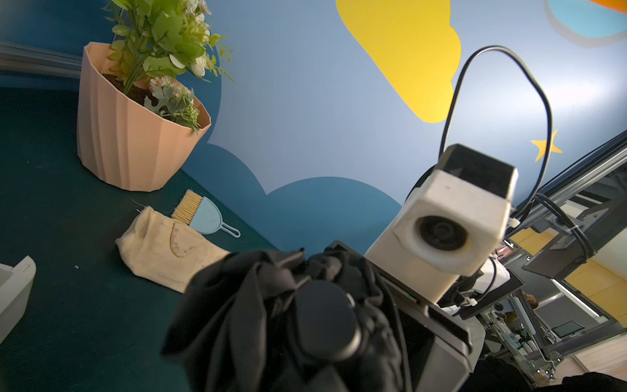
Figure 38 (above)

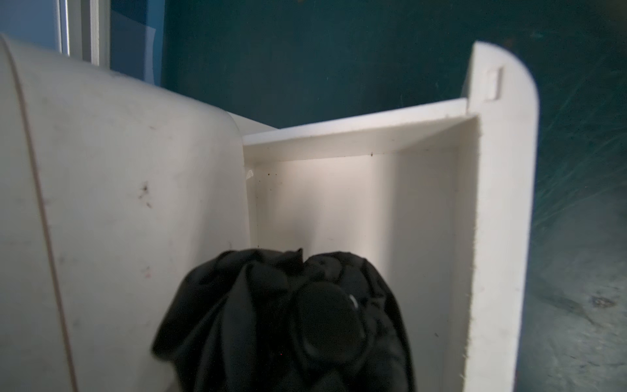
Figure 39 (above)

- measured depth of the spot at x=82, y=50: 0.185 m.
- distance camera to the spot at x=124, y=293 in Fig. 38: 0.325 m.
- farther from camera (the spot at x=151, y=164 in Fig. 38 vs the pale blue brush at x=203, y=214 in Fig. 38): The pale blue brush at x=203, y=214 in Fig. 38.
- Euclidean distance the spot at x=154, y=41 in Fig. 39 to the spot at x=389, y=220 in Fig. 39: 0.326 m.
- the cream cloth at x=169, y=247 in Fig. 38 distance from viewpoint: 0.412 m.
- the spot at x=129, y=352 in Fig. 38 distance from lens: 0.287 m.
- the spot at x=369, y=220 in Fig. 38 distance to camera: 0.661 m.
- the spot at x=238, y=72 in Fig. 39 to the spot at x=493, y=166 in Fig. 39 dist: 0.221 m.
